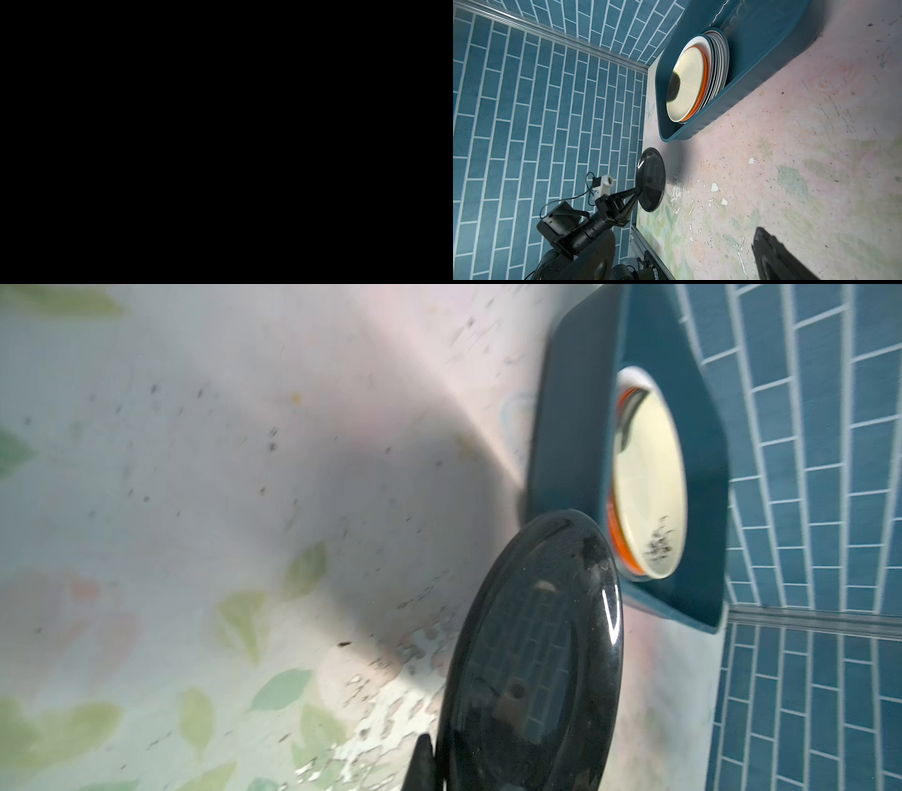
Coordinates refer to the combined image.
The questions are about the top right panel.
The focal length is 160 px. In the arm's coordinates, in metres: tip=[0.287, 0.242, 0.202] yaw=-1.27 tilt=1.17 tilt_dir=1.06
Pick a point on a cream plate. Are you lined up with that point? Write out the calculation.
Cream plate: pixel (686, 89)
Spot straight below the gripper: (812, 213)
Gap right in the picture: about -0.174 m
Gap up in the picture: about 0.238 m
Picture right, in the arm's axes = (cos(yaw), sin(yaw)) = (cos(-1.27), sin(-1.27)) = (0.296, -0.955)
Picture up, in the arm's axes = (-sin(yaw), cos(yaw)) = (0.955, 0.296)
Move = gap right * picture right + gap up * picture up = -0.174 * (0.296, -0.955) + 0.238 * (0.955, 0.296) = (0.176, 0.237) m
New position = tip + move = (0.287, 0.242) + (0.176, 0.237) = (0.463, 0.479) m
Length of the move = sqrt(0.176^2 + 0.237^2) = 0.295 m
Lined up (within 0.02 m)? 0.295 >= 0.02, so no
